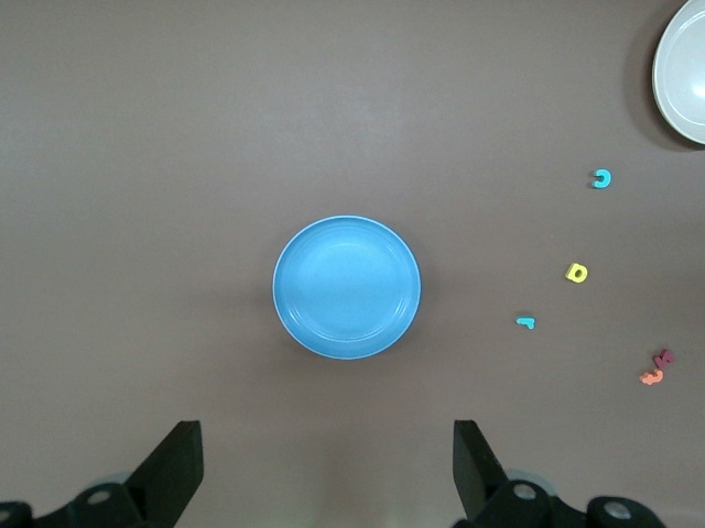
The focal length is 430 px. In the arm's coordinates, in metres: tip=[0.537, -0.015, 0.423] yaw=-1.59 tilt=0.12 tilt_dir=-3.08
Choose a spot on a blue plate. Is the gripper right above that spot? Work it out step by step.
Blue plate: pixel (346, 286)
Where the gripper would land: (344, 249)
Offset right in the image: about 0.001 m
Offset up in the image: about -0.052 m
Image right, in the arm's axes = (cos(yaw), sin(yaw)) = (cos(-1.59), sin(-1.59)) = (-0.019, -1.000)
Image up, in the arm's axes = (-sin(yaw), cos(yaw)) = (1.000, -0.019)
Move = offset right * image right + offset up * image up = 0.001 * (-0.019, -1.000) + (-0.052) * (1.000, -0.019) = (-0.052, 0.000) m
New position = tip + move = (0.537, -0.015) + (-0.052, 0.000) = (0.485, -0.015) m
Distance to move = sqrt((-0.052)^2 + 0.000^2) = 0.052 m
Lined up (within 0.02 m)? 0.052 >= 0.02, so no
